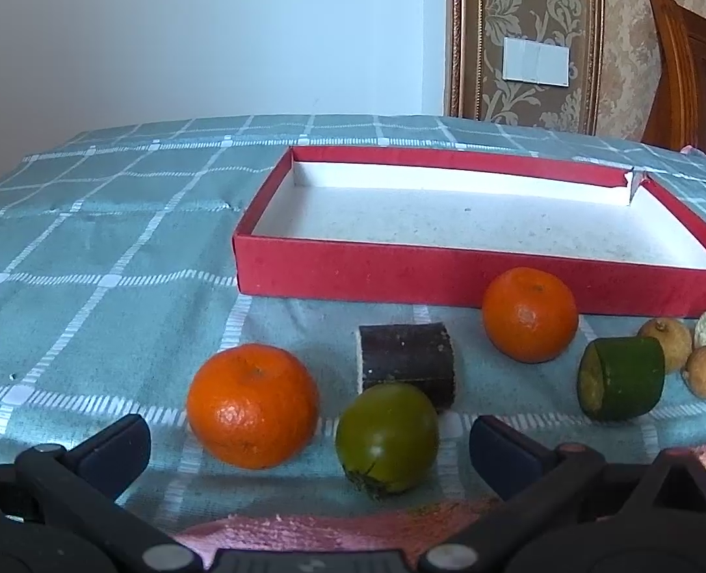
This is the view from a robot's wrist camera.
Tell me the distance between the camera and the green tomato. (Unit: centimeters)
14 cm, roughly.
Not the pixel distance, the real one: how far is pixel column 161, row 467 from pixel column 495, row 315 (centimeters)?
Straight line: 15 cm.
Depth reading at pixel column 601, row 543 (centimeters)?
Close to 6 cm.
Need depth of the empty red tray at column 454, row 280 from the camera. (Unit: centimeters)
23 cm from the camera.
